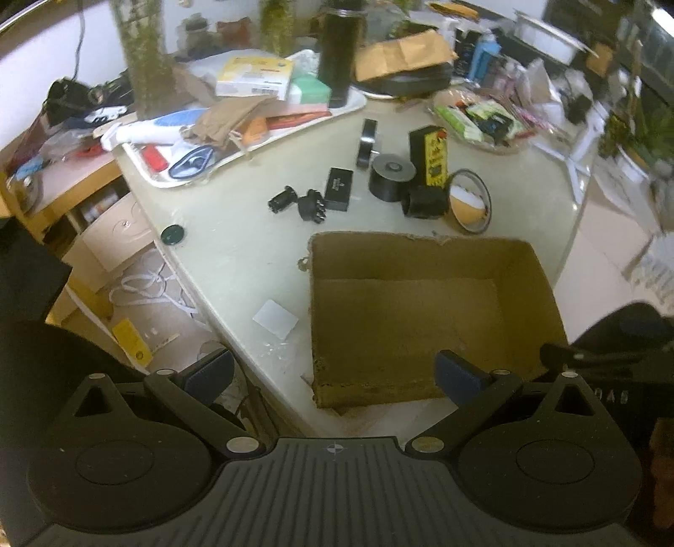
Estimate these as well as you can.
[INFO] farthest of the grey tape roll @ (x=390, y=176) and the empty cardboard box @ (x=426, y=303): The grey tape roll.
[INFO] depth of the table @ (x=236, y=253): 34cm.
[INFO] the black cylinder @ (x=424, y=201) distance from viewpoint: 37cm.
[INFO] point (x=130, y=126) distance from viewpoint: 40cm.
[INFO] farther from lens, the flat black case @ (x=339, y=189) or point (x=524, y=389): The flat black case @ (x=339, y=189).
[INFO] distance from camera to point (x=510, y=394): 8cm.
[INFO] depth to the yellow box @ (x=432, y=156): 38cm.
